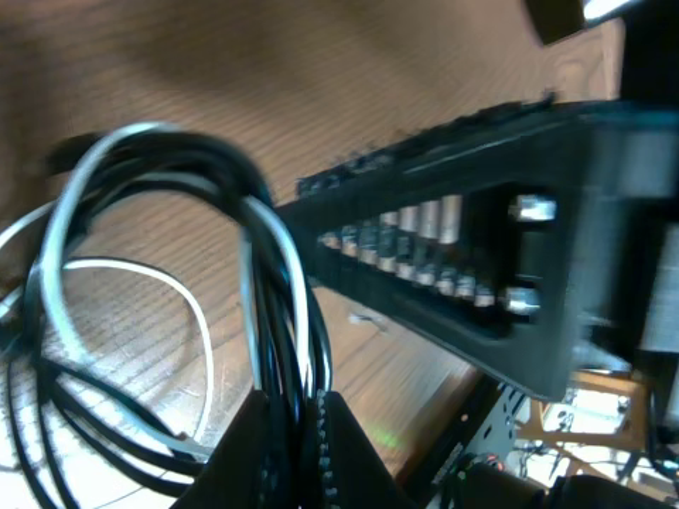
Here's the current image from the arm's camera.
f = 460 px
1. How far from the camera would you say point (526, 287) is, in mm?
111
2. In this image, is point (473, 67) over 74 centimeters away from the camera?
no
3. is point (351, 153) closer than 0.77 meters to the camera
yes
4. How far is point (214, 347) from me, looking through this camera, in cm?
24.4
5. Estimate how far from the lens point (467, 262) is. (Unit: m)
0.120
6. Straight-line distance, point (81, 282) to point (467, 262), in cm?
16.2
